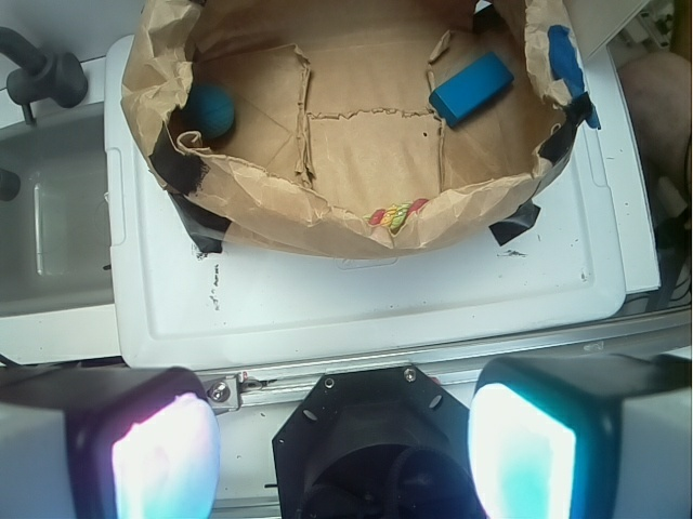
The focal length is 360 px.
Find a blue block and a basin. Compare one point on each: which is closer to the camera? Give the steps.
Blue block: pixel (471, 89), depth: about 26.4 cm
Basin: pixel (67, 233), depth: about 32.6 cm
Comparison: 26.4 < 32.6
Closer to the camera: blue block
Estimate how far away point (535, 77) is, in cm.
18.5
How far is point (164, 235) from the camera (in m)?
0.287
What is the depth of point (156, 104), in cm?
17.5
